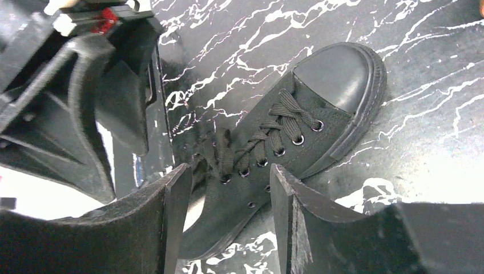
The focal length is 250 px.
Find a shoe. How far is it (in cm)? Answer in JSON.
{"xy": [306, 123], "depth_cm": 18.2}
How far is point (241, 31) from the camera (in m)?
0.308
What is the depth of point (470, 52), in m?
0.180
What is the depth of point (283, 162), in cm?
18.6
